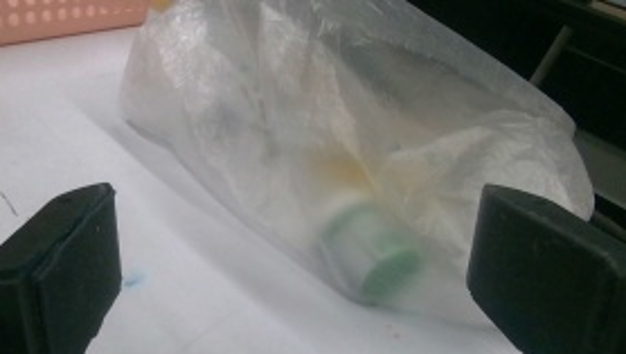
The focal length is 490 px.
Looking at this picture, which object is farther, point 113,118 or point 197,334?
point 113,118

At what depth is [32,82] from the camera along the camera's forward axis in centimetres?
35.5

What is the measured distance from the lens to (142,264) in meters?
0.245

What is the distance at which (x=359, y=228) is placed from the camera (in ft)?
0.877

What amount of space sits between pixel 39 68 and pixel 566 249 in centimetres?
40.4

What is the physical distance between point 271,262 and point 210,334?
0.063 metres

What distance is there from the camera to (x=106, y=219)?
9.0 cm

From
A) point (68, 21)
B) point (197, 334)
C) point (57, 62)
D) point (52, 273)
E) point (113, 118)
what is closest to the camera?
point (52, 273)

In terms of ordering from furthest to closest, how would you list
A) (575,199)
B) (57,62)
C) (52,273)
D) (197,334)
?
(57,62) → (575,199) → (197,334) → (52,273)

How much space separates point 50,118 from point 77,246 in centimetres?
29.2

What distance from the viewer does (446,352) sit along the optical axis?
0.861ft

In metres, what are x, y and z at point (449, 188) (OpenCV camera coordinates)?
(0.068, 0.006, 0.257)

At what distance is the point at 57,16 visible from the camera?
41.4 cm

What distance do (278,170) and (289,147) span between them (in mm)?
16

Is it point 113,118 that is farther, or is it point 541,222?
point 113,118

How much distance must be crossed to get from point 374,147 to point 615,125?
146.9cm

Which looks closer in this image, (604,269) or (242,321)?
(604,269)

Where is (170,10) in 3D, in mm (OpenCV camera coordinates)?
(-98, -114, 330)

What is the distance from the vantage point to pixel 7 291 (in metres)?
0.060

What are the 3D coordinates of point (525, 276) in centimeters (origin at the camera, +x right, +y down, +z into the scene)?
(3.6, 1.7, 8.8)

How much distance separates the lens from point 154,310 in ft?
0.739

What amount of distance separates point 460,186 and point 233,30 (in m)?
0.172

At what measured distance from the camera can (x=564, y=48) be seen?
148.4cm
